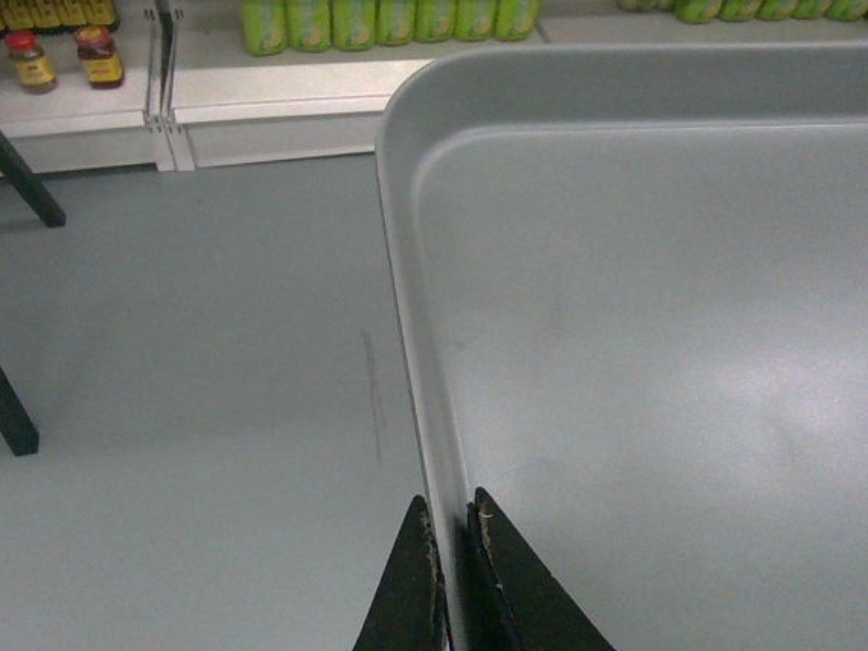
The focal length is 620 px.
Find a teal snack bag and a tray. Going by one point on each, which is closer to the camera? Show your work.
Teal snack bag: at (399, 26), depth ≈ 142.5 cm
Tray: at (626, 227), depth ≈ 13.7 cm
Depths: 13.7 < 142.5
Closer: tray
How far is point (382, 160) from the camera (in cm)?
12.8
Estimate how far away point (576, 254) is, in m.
0.133
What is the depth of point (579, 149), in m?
0.147
